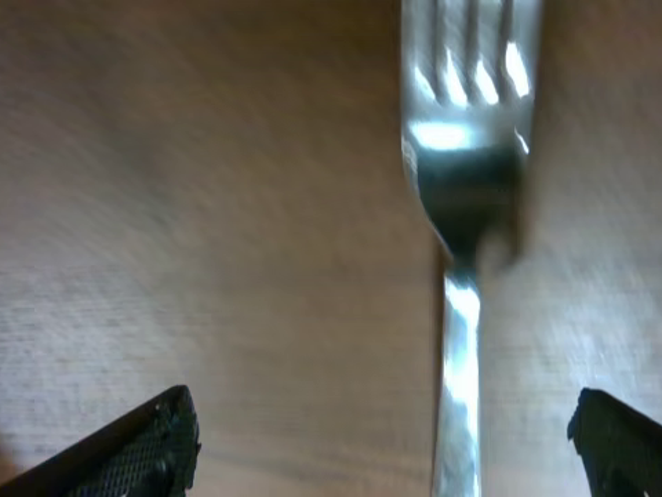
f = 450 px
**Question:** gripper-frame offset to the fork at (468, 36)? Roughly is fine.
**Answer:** right by 2 cm / up by 7 cm / forward by 3 cm

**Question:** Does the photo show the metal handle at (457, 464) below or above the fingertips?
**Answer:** below

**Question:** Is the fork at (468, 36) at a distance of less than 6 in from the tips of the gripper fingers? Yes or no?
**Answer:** yes

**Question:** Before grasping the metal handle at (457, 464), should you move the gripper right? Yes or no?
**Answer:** yes

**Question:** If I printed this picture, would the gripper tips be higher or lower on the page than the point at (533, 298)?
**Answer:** lower

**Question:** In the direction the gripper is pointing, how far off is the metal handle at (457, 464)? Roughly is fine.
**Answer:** 4 cm

